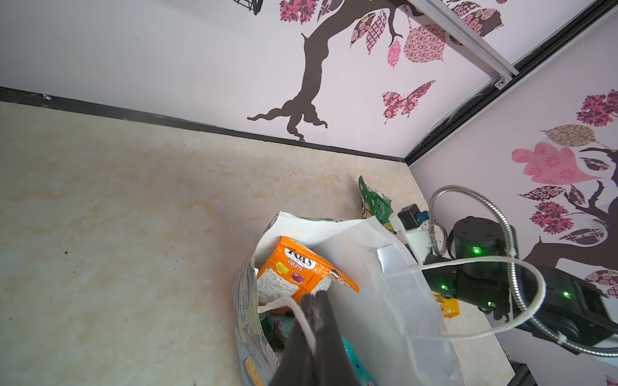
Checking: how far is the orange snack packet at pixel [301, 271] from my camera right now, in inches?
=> It's roughly 11.4 inches from the lens.
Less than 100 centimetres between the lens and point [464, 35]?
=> Yes
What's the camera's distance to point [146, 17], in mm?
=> Close to 360 millimetres.
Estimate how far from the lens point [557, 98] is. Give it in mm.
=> Around 619 millimetres.
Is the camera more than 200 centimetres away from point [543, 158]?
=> No
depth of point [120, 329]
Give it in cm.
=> Its depth is about 29.5 centimetres.
